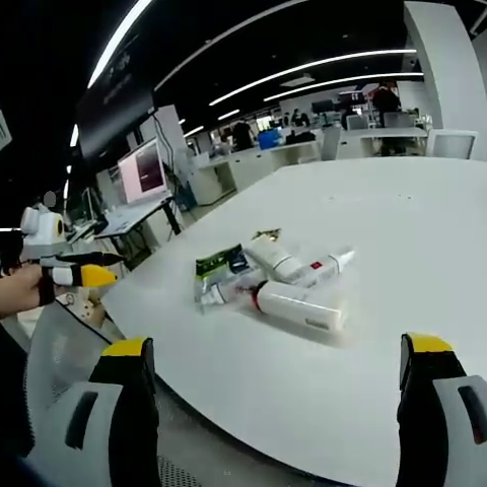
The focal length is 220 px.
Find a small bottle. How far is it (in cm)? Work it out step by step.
Location: (297, 304)
Endpoints: (295, 322), (303, 288)
Apparent size = sqrt((303 - 295)^2 + (322 - 288)^2) = 35 px
Physical size ≈ 4.4 cm
Distance from the camera = focal length * physical size / apparent size = 220 * 4.4 / 35 = 27.7 cm
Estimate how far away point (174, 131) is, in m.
4.003
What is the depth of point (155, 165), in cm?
69.6
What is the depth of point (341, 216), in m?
0.499
